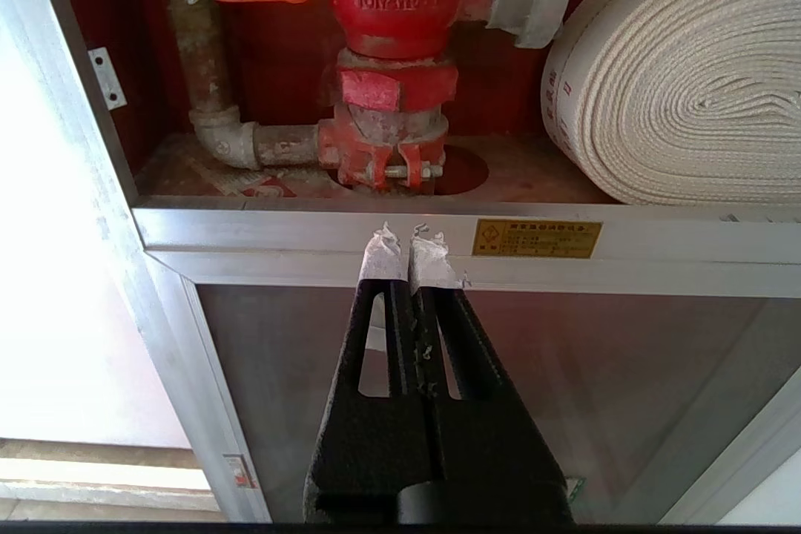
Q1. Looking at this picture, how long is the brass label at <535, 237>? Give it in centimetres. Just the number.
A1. 9.1

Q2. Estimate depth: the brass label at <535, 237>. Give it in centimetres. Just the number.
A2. 35.9

